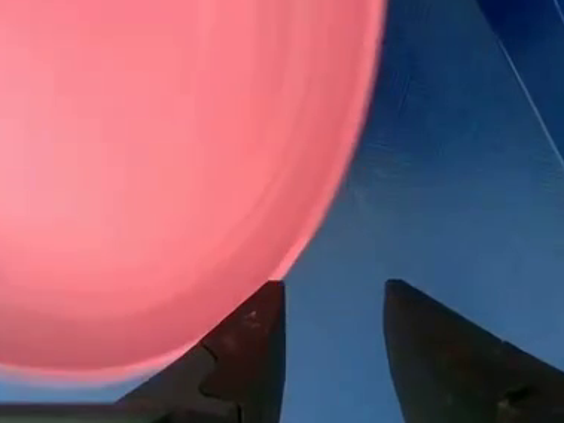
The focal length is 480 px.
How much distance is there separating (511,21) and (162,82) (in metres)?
0.10

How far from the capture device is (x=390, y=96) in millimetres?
139

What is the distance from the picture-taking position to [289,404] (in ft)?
0.63

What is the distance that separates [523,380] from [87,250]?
0.15 m

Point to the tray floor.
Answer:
[487,250]

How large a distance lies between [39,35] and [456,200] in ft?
0.45

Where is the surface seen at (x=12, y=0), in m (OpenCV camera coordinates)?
(-0.082, -0.065, 0.151)

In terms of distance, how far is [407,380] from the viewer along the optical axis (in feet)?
0.30

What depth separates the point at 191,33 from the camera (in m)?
0.14

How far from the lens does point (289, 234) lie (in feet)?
0.45

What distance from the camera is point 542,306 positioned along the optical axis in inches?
5.95

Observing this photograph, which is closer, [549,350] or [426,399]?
[426,399]

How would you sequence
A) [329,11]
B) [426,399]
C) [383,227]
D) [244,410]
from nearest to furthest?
1. [244,410]
2. [426,399]
3. [329,11]
4. [383,227]

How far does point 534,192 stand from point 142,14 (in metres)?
0.13

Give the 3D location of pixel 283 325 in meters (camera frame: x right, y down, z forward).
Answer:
(0.000, 0.021, 0.089)

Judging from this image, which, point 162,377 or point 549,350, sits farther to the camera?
point 549,350

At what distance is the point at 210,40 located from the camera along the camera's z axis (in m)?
0.14

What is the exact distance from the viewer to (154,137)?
0.15m
